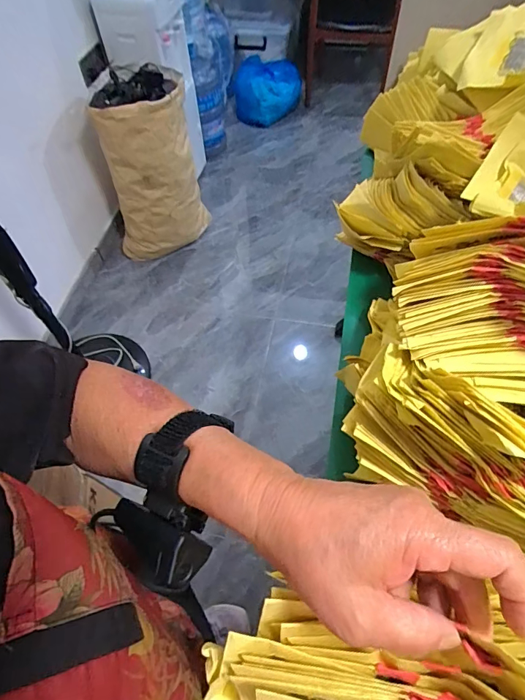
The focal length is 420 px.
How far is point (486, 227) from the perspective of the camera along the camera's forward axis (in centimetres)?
41.3

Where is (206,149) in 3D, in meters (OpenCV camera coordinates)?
(-0.296, -1.054, 2.241)

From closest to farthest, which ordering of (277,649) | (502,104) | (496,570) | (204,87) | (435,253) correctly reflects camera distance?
(496,570), (277,649), (435,253), (502,104), (204,87)

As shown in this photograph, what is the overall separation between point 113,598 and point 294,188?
211.1cm

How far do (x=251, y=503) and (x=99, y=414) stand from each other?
0.12 metres

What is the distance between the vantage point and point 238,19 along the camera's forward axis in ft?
7.70

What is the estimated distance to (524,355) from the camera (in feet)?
1.21

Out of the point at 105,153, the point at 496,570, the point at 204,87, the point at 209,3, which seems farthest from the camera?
the point at 209,3

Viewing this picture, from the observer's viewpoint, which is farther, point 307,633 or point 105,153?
point 105,153

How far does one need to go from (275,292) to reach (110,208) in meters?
0.75

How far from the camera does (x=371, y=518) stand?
0.20 meters

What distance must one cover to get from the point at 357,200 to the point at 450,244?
30.4cm

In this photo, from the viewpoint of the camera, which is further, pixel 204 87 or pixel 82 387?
pixel 204 87

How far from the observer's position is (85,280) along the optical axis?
1773 mm

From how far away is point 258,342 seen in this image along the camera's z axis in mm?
1572

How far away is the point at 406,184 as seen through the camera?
62.8 cm

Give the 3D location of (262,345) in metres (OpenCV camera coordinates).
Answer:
(0.001, -0.016, 1.578)

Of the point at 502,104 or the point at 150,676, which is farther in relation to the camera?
the point at 502,104

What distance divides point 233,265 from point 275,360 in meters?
0.51

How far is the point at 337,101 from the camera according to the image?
96.95 inches

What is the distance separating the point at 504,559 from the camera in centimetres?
19.1

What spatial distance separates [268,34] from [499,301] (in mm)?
2669

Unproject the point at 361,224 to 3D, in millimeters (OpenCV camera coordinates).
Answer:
(162, -205, 697)
